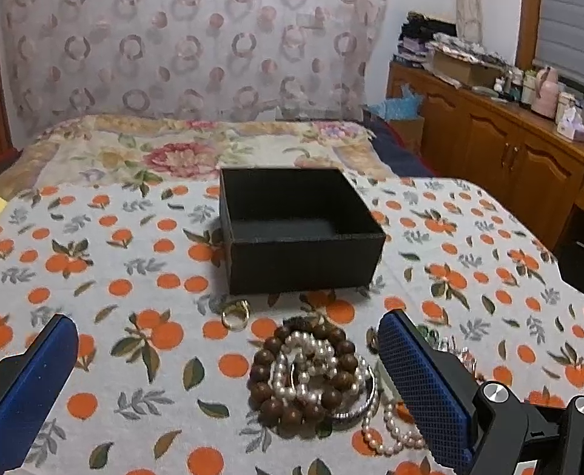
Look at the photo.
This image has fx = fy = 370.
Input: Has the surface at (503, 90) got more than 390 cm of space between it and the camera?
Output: no
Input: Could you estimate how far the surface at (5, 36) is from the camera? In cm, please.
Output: 143 cm from the camera.
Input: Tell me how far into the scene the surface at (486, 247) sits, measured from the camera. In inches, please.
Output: The depth is 16 in.
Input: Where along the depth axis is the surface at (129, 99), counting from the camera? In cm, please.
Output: About 191 cm from the camera.
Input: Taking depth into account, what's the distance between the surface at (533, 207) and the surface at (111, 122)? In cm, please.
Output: approx 176 cm
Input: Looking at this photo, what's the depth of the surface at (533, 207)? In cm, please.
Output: I'd estimate 132 cm.
